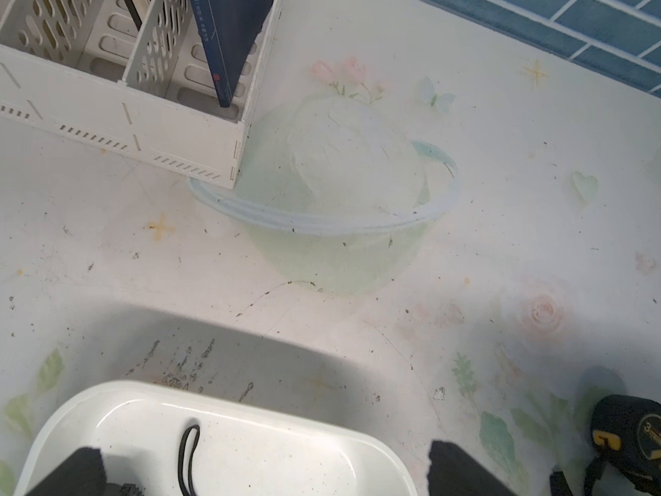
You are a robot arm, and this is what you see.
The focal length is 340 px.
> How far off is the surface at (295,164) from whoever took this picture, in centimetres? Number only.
32.8
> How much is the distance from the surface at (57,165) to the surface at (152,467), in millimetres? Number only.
239
